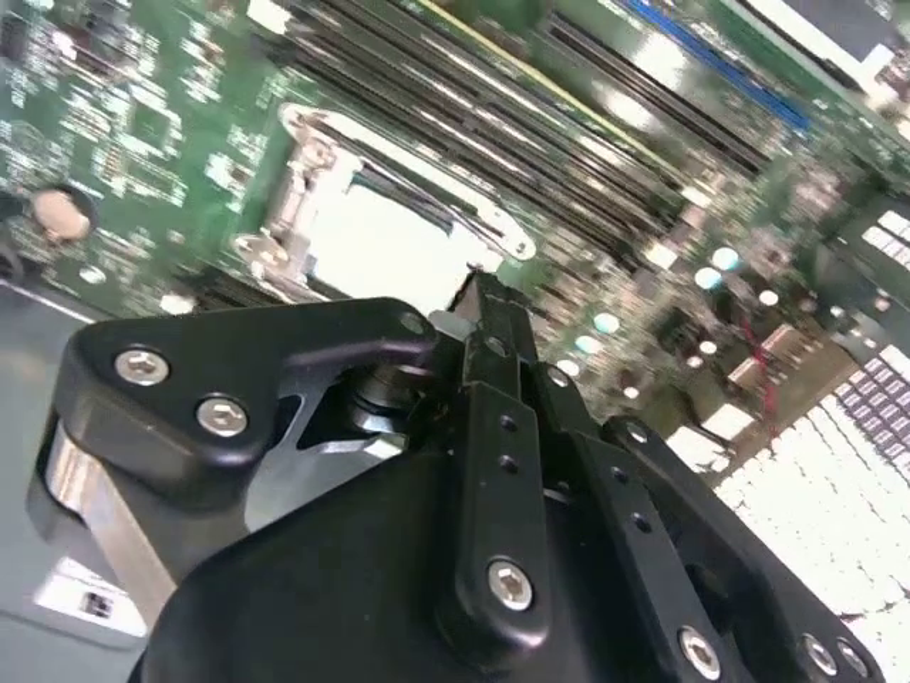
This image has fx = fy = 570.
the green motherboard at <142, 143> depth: 20.6 centimetres
